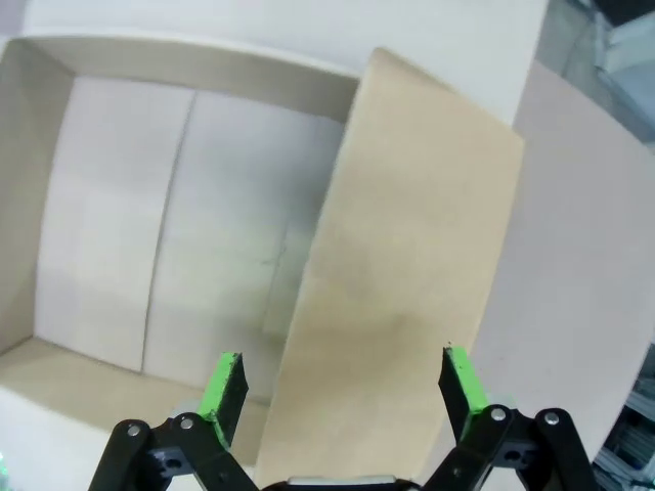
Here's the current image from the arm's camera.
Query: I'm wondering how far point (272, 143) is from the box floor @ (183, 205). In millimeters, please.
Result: 86 millimeters
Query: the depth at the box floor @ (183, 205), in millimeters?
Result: 277 millimeters
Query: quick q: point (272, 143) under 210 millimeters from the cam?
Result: No
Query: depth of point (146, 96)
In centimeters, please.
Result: 26.1 centimeters
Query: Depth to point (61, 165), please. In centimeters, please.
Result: 25.7 centimeters
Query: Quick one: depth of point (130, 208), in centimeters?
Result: 27.2 centimeters
